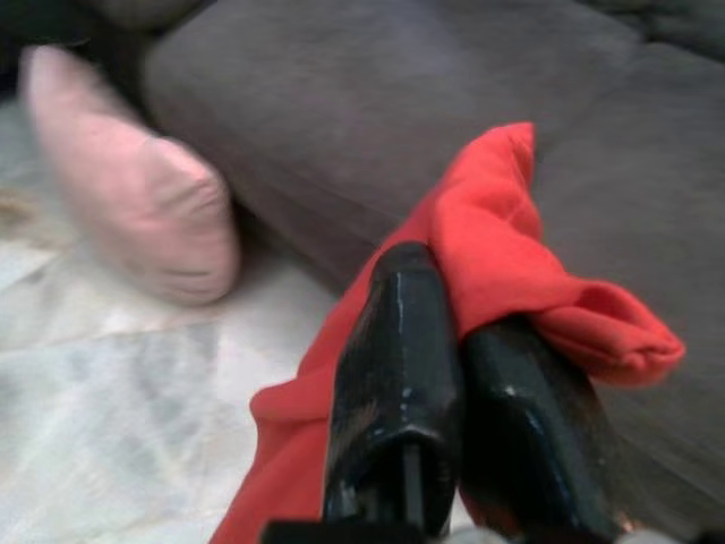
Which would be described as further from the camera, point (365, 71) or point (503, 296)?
point (365, 71)

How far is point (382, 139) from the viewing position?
1.634ft

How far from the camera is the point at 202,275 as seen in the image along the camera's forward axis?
730 millimetres

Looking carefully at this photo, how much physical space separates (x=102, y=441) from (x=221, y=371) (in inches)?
8.01

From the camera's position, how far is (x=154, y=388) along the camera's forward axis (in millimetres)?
767

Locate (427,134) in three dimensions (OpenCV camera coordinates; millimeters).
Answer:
(71, -143, 495)

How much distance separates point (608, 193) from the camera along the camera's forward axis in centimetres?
45.8

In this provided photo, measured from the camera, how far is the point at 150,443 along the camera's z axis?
2.361 ft

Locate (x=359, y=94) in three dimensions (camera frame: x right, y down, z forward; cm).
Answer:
(-0.3, -19.5, 51.8)

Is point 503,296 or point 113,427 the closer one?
point 503,296

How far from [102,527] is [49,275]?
468 millimetres

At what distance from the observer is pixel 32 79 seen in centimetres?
73.3

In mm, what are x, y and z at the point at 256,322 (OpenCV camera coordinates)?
(-192, 100, 839)

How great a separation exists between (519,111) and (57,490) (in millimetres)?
822

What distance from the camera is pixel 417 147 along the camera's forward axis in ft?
1.61

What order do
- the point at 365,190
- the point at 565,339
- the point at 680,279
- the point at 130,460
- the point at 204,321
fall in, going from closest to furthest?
1. the point at 565,339
2. the point at 680,279
3. the point at 365,190
4. the point at 130,460
5. the point at 204,321

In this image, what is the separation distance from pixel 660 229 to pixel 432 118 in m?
0.25

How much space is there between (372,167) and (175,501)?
56.9cm

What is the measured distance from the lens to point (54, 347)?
796 mm

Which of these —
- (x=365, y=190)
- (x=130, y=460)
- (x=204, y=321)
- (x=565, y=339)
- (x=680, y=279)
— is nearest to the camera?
(x=565, y=339)

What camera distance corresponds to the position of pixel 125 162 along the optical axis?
2.115 feet

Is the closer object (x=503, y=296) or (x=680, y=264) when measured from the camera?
(x=503, y=296)

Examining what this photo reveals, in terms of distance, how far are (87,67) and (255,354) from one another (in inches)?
21.77
